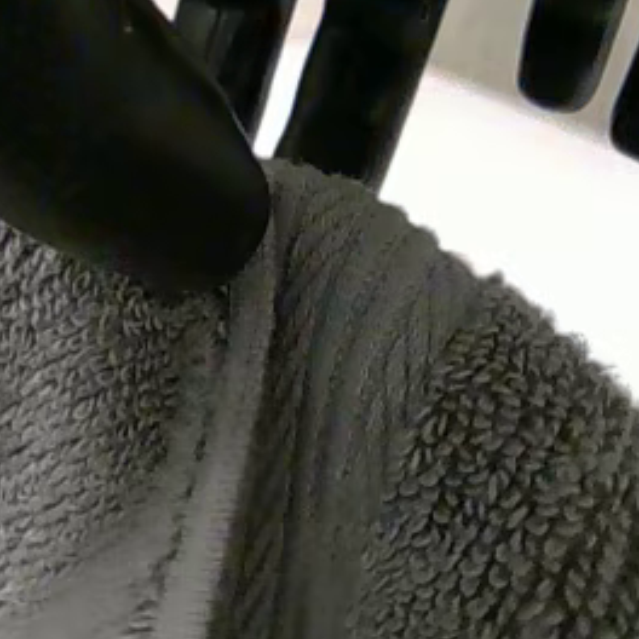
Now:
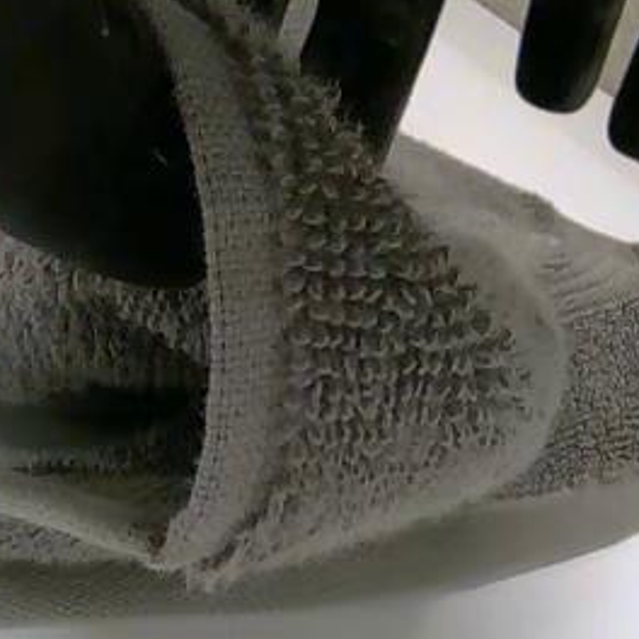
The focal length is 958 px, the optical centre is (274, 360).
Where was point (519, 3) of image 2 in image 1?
out of view
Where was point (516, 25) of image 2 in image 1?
out of view
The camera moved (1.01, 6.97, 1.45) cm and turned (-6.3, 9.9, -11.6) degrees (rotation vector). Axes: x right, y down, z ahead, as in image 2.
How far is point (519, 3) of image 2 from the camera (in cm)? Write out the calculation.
In image 1: out of view, so can't triangulate
Depth: about 75.3 cm
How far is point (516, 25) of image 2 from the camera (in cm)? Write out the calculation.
In image 1: out of view, so can't triangulate
Depth: about 75.2 cm
